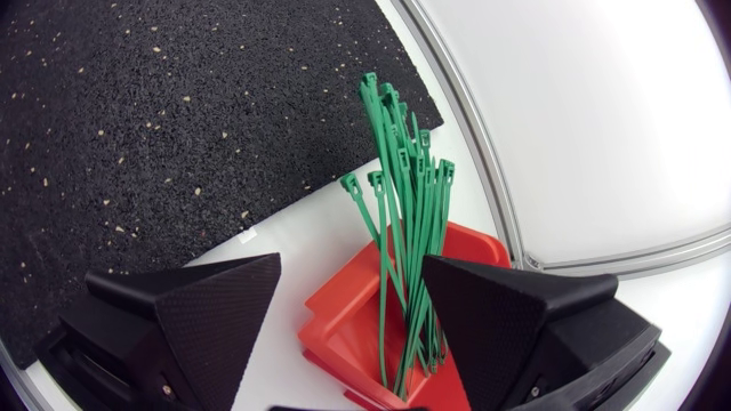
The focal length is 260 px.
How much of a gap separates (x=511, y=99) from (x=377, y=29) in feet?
0.865

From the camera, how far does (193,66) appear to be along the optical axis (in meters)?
0.161

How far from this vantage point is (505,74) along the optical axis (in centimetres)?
36.7

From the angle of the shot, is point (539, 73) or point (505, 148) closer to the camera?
point (539, 73)

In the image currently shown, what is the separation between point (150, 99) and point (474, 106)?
46.2cm

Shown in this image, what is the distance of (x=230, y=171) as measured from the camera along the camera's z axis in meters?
0.172

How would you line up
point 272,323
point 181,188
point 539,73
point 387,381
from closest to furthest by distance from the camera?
point 181,188, point 272,323, point 387,381, point 539,73

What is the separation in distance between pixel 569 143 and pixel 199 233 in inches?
20.65

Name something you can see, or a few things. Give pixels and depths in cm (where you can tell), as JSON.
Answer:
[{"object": "cable ties", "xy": [399, 217]}, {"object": "red box", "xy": [355, 331], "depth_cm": 22.2}]

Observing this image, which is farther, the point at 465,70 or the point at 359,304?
the point at 465,70

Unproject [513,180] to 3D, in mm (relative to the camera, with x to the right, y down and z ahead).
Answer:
(309, -23, 439)

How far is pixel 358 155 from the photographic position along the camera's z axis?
249 mm

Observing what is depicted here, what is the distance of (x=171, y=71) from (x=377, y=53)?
0.806 ft

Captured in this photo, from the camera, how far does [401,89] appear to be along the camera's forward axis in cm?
31.5

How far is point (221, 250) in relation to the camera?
6.64 inches

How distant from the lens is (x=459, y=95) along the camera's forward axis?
1.334 ft

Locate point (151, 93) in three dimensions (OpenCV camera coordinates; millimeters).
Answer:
(-151, -74, 138)

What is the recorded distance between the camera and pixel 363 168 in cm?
26.2
